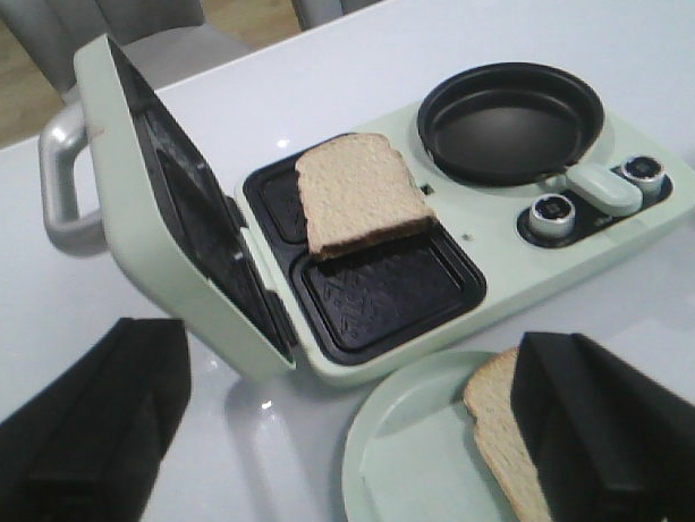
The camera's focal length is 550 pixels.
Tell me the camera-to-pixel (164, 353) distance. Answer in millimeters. 95mm
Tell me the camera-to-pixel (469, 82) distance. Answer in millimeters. 557mm
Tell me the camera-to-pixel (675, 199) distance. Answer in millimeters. 442mm
